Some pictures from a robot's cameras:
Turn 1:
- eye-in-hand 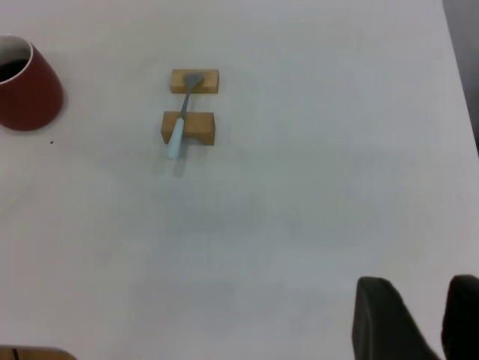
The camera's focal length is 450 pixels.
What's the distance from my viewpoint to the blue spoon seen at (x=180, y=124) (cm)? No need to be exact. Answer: It's 53 cm away.
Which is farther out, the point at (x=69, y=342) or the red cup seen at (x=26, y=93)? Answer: The red cup seen at (x=26, y=93).
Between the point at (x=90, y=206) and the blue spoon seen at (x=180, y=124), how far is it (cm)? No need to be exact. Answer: Around 14 cm, point to point.
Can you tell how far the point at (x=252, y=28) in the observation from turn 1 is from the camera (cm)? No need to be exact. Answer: Close to 65 cm.
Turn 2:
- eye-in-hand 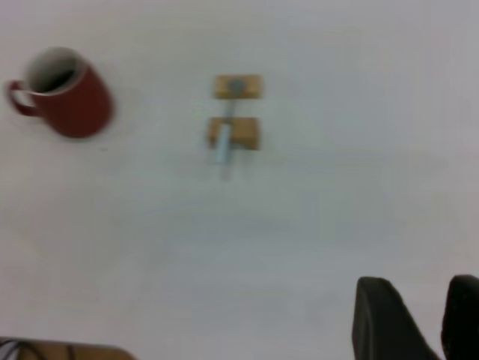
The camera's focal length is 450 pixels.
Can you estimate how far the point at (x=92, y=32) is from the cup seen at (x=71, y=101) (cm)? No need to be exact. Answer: Best guess: 21 cm.
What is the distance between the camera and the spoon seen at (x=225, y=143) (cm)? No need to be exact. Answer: The camera is 53 cm from the spoon seen at (x=225, y=143).
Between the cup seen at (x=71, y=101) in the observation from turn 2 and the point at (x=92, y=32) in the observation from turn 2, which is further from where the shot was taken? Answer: The point at (x=92, y=32) in the observation from turn 2 lies farther out.
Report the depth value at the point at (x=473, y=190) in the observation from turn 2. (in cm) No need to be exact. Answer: Estimated at 51 cm.
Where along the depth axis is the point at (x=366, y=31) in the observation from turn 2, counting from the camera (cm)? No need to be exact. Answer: Roughly 64 cm from the viewpoint.
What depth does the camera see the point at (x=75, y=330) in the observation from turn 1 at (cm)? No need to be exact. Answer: I'd estimate 46 cm.
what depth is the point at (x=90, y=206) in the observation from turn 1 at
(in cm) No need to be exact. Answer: Maybe 53 cm.
